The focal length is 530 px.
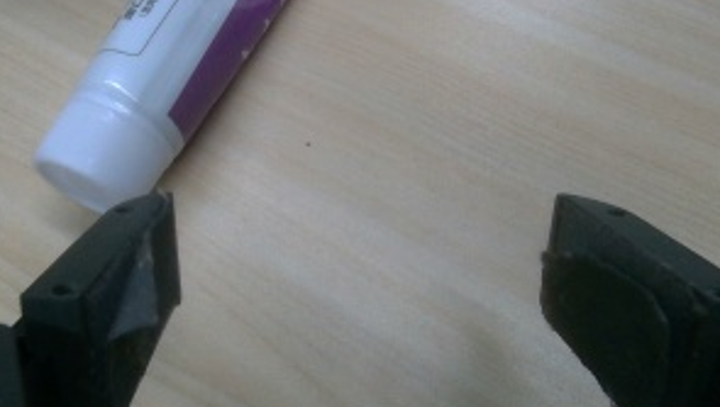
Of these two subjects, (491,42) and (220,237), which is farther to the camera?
(491,42)

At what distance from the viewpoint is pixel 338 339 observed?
12.7 centimetres

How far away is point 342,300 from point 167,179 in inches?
2.33

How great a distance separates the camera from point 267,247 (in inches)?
5.36

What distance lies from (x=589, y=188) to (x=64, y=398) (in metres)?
0.133

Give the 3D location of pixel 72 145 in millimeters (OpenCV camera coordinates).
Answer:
(-65, -13, 113)

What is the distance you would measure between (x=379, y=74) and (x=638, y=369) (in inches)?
4.38

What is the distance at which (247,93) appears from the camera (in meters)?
0.157

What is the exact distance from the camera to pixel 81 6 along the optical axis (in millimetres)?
170

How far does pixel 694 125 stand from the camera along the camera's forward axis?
6.29 inches

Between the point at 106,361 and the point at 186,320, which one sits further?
the point at 186,320

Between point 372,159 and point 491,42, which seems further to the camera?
point 491,42

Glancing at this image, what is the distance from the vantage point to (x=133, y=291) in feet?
0.241

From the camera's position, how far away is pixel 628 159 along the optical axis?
0.154 meters

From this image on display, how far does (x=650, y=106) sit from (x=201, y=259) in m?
0.136

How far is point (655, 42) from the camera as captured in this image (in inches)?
6.81

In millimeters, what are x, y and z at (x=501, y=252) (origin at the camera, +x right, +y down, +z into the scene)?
(36, 12, 139)

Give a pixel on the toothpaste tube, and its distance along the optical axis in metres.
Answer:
(189,30), 0.131 metres
